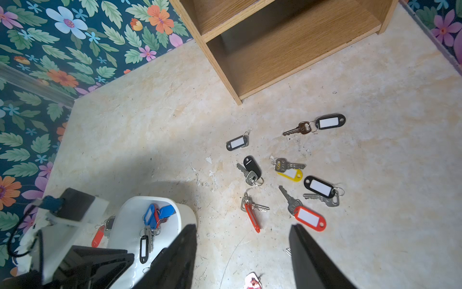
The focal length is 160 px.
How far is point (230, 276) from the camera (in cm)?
27.3
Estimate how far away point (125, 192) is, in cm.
42.5
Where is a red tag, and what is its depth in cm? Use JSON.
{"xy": [100, 233], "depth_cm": 41.1}
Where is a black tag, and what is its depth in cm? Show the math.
Location: (251, 165)
Edge pixels: (245, 157), (259, 178)
Apparent size = √((259 − 245)² + (178 − 157)²) = 25 px
Physical size ≈ 4.8 cm
Distance = focal length × physical size ÷ apparent size = 160 × 4.8 ÷ 25 = 30.7 cm
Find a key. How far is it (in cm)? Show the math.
Location: (283, 165)
Edge pixels: (275, 164), (304, 167)
Apparent size = √((304 − 275)² + (167 − 164)²) = 29 px
Physical size ≈ 5.1 cm
Distance = focal length × physical size ÷ apparent size = 160 × 5.1 ÷ 29 = 28.1 cm
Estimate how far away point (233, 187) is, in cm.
32.1
